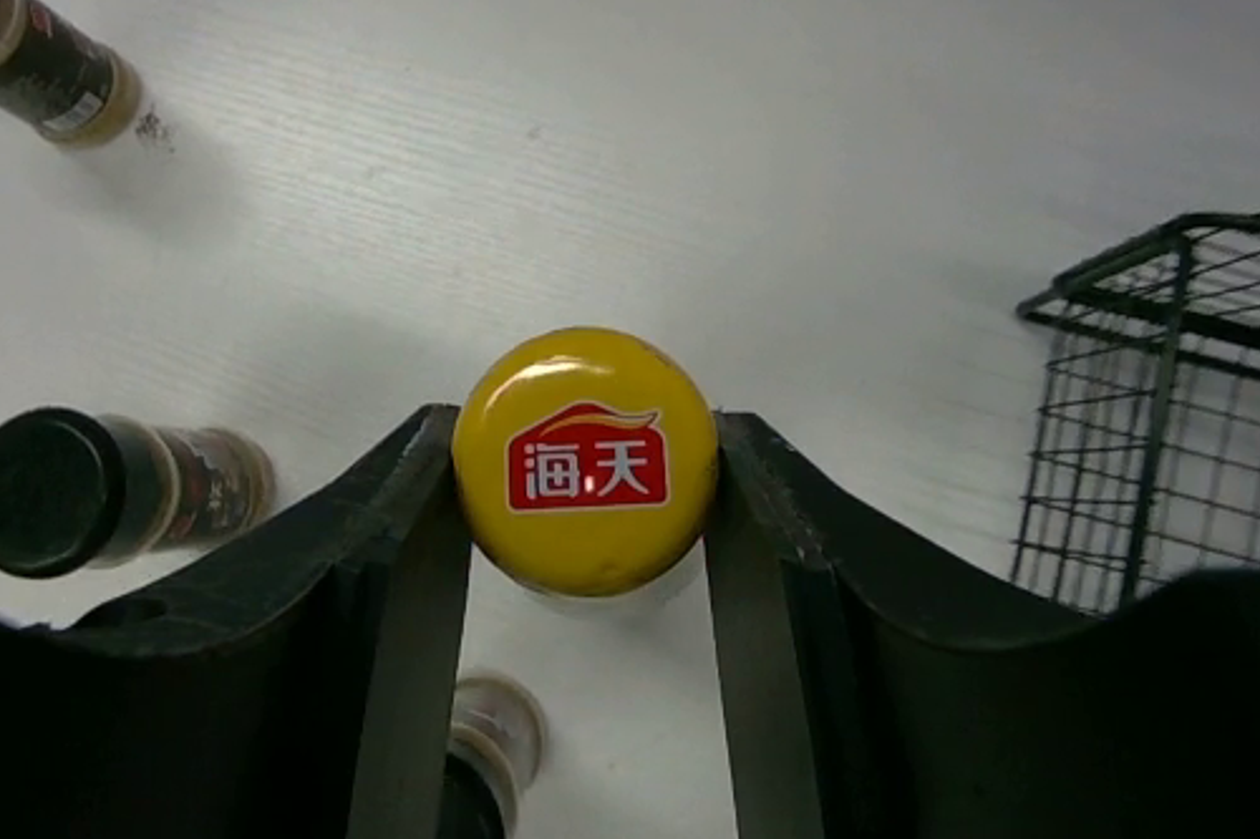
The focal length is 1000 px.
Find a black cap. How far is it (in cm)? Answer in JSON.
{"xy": [44, 485], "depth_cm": 23.4}
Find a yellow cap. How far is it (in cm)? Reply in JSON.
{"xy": [585, 439], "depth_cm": 11.9}
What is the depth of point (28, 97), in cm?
32.0
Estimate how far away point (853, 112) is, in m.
0.349
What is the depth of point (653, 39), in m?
0.358
